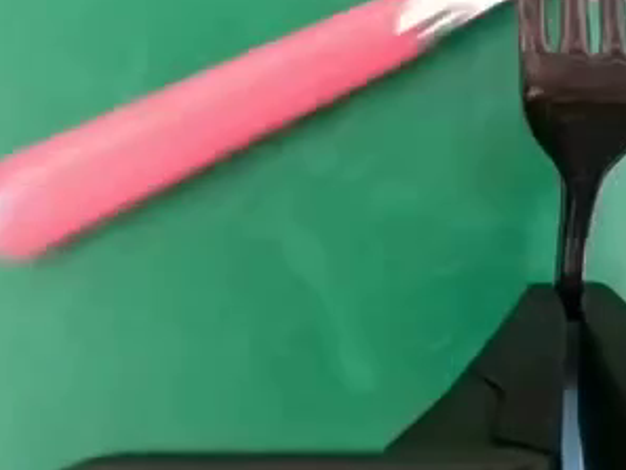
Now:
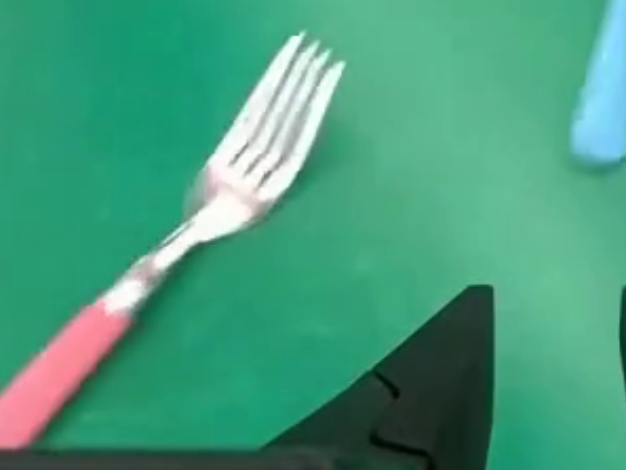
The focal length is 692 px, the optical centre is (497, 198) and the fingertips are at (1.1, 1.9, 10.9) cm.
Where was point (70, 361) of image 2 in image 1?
[311, 72]
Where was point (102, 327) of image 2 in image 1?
[375, 47]
